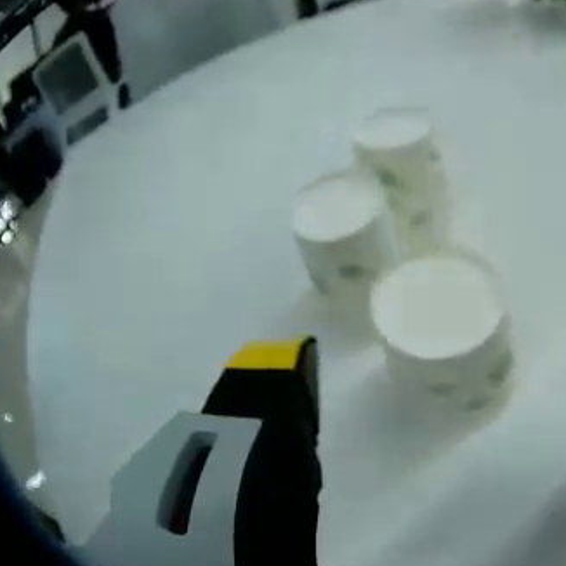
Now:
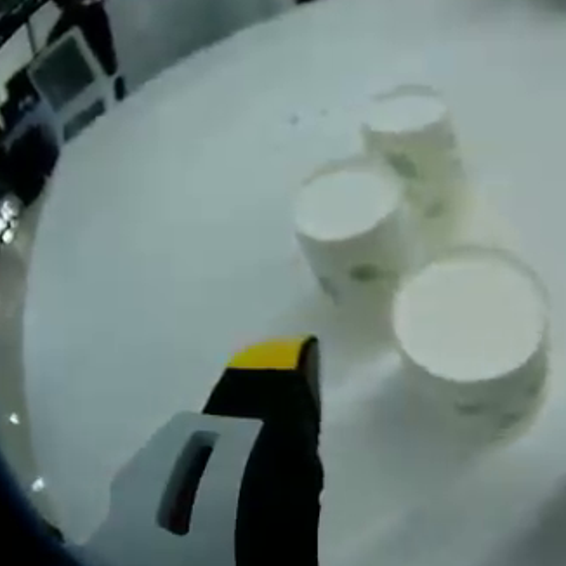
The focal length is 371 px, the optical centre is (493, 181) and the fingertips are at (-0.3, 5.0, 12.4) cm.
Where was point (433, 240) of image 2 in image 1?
[416, 245]
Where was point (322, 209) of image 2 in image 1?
[317, 213]
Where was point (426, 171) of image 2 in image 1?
[411, 183]
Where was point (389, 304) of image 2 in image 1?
[369, 295]
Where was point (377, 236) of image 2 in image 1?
[366, 240]
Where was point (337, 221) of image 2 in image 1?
[331, 224]
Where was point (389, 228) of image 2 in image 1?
[377, 233]
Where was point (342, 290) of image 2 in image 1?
[334, 288]
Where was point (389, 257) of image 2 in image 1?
[375, 259]
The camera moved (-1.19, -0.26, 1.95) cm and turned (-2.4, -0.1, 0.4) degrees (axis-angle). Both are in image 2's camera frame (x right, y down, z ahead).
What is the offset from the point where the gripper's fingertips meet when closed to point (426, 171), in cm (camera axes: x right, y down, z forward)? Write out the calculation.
In image 1: (411, 183)
Lens distortion: small
Without the rotation = (411, 183) rotated by (2.4, 0.1, -0.4) degrees = (412, 168)
Shift in x = 412 - 426 = -14 px
Pixels from centre = 412 - 493 = -81 px
Depth = (focal length * move right - pixels from centre * move ahead) / shift = (371 * (-1.19) - (-81) * 1.95) / (-14) = (-441.49 - (-157.95)) / (-14) = -283.54 / (-14) = 20.3 cm
Right of the camera = (x - centre x) * depth / focal length = (426 - 493) * 20.3 / 371 = -3.7 cm
Down from the camera = (y - centre y) * depth / focal length = (171 - 181) * 20.3 / 371 = -0.5 cm
From the fingertips = (right, down, depth) - fingertips = (-3.7, -0.5, 20.3) - (-0.3, 5.0, 12.4) = (-3.4, -5.5, 7.9) cm
Between the fingers? no
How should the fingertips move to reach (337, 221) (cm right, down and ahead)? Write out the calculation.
In image 1: (331, 224)
Lens distortion: too large to triangulate
Estimated depth ≈ 14.3 cm
Right of the camera ≈ -6.4 cm
Down from the camera ≈ 1.6 cm
From the fingertips = (right, down, depth) - fingertips = (-6.4, 1.6, 14.3) - (-0.3, 5.0, 12.4) = (-6.1, -3.4, 1.9) cm
Between the fingers? no
